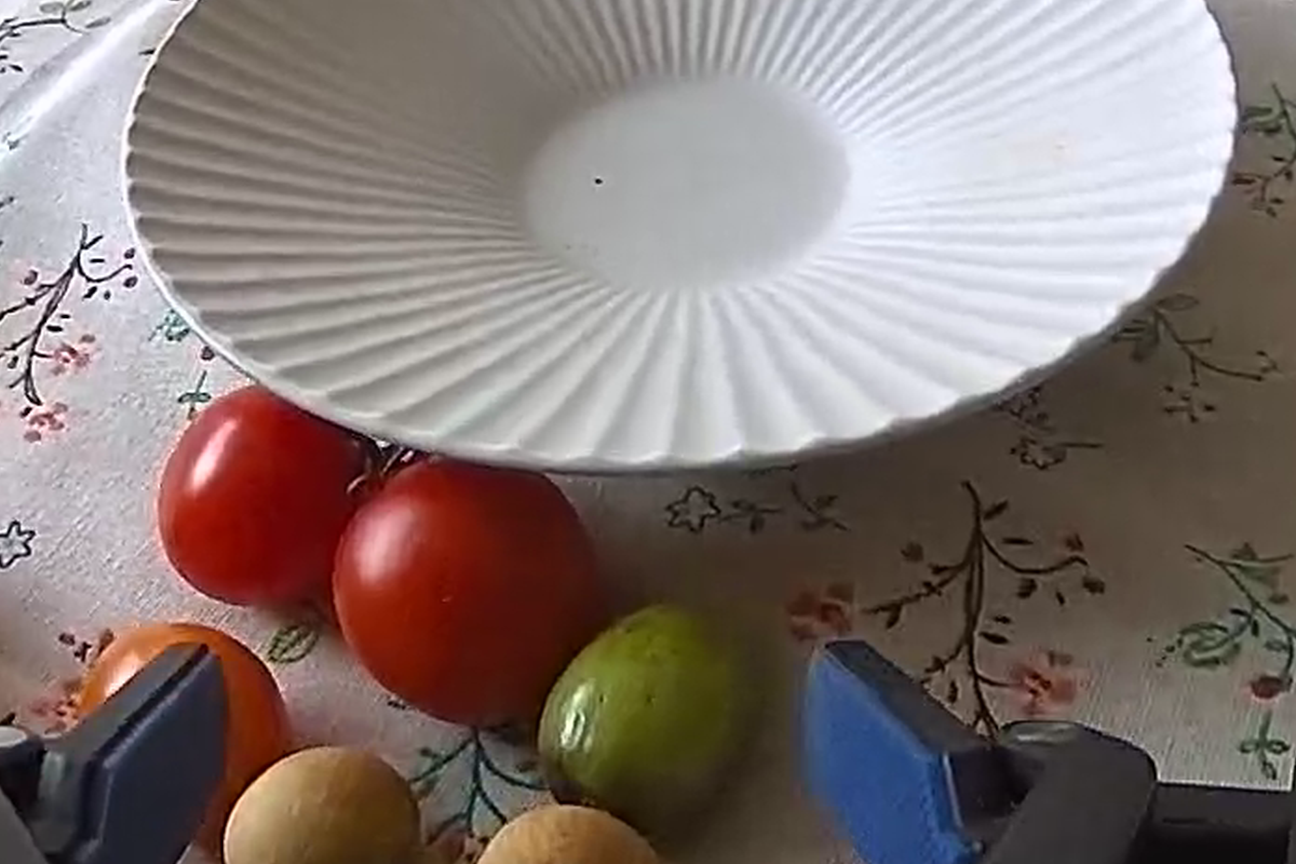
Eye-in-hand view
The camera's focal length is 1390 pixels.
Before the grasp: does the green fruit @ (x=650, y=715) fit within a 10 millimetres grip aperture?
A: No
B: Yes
A

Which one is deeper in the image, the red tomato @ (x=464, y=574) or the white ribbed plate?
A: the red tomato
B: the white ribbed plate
B

